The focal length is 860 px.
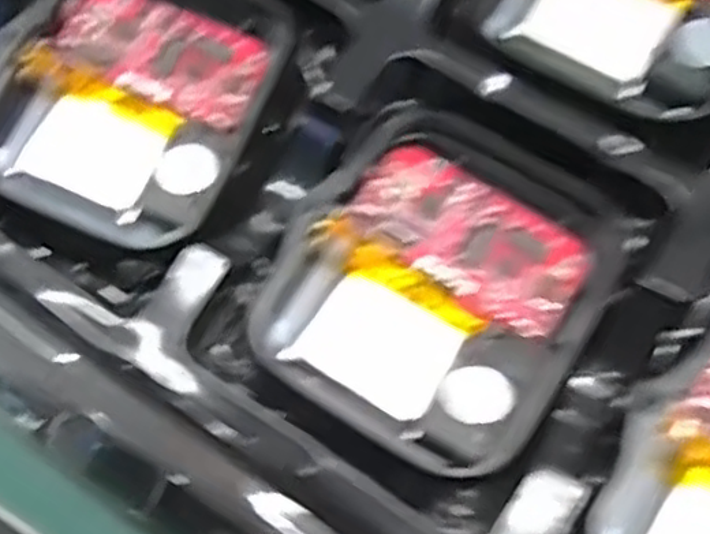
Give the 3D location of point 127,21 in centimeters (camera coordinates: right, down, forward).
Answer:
(-3.4, -3.6, 12.6)

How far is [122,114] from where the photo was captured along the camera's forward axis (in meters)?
0.12

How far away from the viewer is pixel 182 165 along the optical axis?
0.389ft

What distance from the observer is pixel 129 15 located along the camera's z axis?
0.415 ft

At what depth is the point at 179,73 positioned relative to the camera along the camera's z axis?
0.409ft

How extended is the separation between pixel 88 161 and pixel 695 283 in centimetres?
8.1

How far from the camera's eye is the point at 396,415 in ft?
0.35

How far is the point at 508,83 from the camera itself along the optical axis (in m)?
0.12

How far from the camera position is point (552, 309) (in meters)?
0.11

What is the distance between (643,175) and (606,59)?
1.9 cm

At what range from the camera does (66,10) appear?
125mm

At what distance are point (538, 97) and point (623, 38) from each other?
0.67 inches

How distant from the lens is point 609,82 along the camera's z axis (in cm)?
12.7

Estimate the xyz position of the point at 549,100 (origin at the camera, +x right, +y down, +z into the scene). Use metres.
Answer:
(0.026, -0.022, 0.123)

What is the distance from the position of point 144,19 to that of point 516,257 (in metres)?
0.06

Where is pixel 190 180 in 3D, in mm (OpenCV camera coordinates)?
(-23, -12, 118)

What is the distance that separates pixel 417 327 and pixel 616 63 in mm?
48

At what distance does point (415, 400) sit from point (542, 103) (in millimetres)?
45
